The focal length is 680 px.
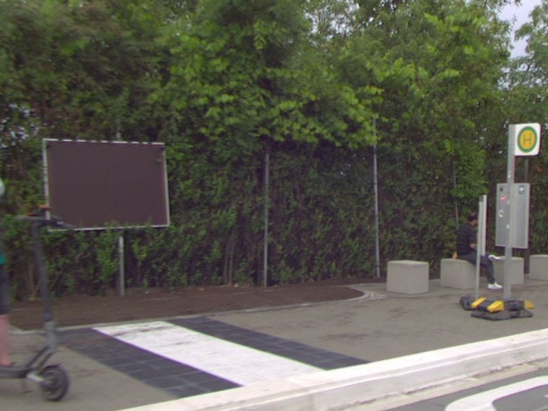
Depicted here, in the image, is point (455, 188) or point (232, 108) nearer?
point (232, 108)

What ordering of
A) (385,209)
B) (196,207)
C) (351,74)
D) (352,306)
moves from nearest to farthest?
(352,306), (196,207), (385,209), (351,74)

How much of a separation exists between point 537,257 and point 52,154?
997 cm

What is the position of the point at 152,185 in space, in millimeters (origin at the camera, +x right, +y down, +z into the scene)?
(-1836, -293, 10478)

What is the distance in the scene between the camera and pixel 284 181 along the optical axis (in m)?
12.0

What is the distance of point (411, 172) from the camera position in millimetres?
14203

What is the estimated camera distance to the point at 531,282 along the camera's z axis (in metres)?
12.8

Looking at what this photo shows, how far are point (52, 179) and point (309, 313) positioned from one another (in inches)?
157

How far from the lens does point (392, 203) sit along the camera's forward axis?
44.5 feet

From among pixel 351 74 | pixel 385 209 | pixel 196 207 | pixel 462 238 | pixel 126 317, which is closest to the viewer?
pixel 126 317

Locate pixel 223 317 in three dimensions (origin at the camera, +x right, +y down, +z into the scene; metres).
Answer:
(-0.60, 1.31, 8.25)

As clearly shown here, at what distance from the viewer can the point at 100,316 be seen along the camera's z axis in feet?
26.1

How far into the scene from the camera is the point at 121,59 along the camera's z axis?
35.6ft

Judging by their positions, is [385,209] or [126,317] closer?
[126,317]

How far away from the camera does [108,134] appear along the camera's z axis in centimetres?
1067

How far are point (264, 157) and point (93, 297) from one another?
387 centimetres

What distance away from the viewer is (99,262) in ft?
32.7

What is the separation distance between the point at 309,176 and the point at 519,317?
4.85m

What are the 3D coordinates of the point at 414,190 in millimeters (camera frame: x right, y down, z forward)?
(3007, -308, 14417)

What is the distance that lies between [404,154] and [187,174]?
5.05 meters

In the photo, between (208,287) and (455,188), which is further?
(455,188)

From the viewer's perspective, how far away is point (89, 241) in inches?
399

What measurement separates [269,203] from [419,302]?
10.3 ft
